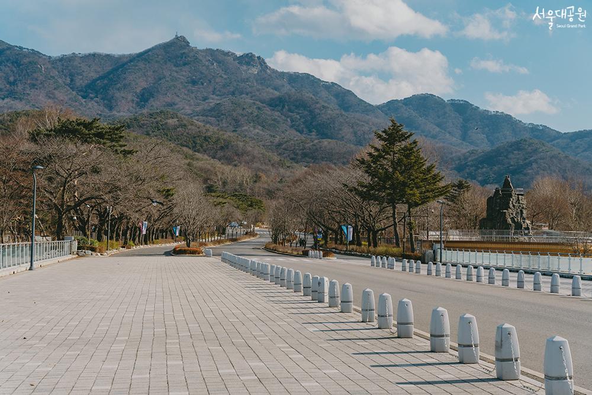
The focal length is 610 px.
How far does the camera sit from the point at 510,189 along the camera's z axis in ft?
205

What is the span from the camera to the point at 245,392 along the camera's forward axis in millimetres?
7195

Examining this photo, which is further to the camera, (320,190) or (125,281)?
(320,190)

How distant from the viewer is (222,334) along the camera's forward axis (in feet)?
37.7

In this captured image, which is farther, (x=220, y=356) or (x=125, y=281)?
(x=125, y=281)

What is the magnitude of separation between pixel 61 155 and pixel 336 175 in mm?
35311

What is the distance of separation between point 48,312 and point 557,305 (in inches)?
555

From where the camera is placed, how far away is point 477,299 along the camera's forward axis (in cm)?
1900

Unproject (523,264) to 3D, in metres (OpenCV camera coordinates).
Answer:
(13.47, 3.97, 36.03)

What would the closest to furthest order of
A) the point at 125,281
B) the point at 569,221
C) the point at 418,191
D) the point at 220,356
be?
the point at 220,356, the point at 125,281, the point at 418,191, the point at 569,221

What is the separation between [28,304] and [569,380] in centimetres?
1434

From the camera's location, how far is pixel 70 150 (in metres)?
50.4

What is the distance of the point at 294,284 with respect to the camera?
2075 cm

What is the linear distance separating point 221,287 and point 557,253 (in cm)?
2108

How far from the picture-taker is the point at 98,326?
12672mm

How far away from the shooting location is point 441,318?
9.62 meters

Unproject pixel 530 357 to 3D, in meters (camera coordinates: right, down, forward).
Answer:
(3.79, 2.59, 9.82)

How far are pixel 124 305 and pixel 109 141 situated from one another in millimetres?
54347

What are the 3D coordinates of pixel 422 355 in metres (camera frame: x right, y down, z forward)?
(2.01, 2.50, 9.62)

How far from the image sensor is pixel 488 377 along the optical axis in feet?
26.6

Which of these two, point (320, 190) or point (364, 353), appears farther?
point (320, 190)

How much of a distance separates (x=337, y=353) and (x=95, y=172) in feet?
159

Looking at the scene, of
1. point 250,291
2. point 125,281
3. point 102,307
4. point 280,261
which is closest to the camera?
point 102,307
